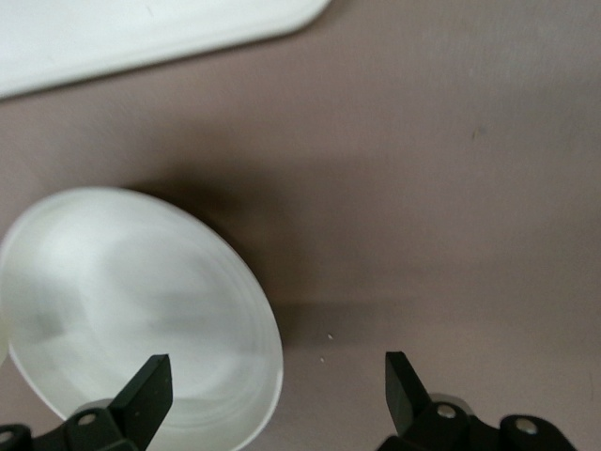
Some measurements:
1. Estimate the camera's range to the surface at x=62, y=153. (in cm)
~22.4 cm
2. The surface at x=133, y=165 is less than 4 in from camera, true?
nope
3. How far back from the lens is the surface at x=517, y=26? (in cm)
~16.3 cm
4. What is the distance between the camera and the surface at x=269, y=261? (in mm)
~220 mm
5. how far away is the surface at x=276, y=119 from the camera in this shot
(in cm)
~19.5 cm
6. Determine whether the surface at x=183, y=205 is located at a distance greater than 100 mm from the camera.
yep
